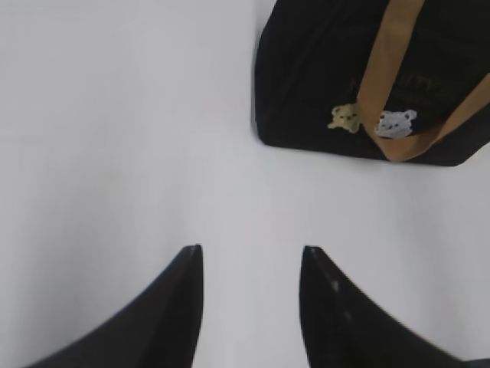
Work out whether, in its camera frame, the gripper shifts up or down to point straight at the tan strap near (390, 46). Answer in JSON.
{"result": "up"}
Still short of the tan strap near (390, 46) after the jaws advance 10 centimeters straight ahead? Answer in JSON.
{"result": true}
Compute the lateral displacement of the tan strap near (390, 46) from the center of the fingertips. Give it in centimetres. Answer in JSON. Use signs: + is right.
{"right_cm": 11.0}
